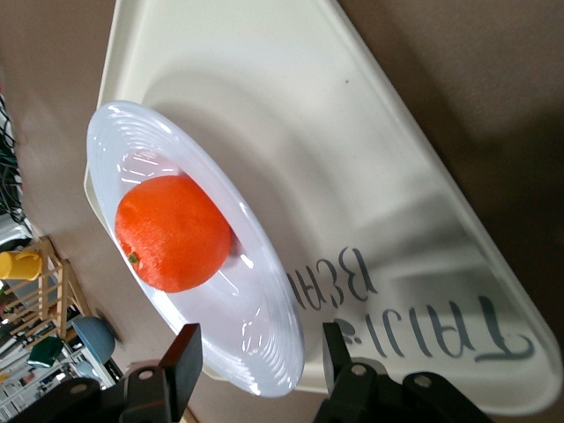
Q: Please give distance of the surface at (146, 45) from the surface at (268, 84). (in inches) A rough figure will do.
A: 4
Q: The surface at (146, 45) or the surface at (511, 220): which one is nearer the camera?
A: surface at (511, 220)
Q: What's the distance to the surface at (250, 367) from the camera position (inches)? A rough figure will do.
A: 10
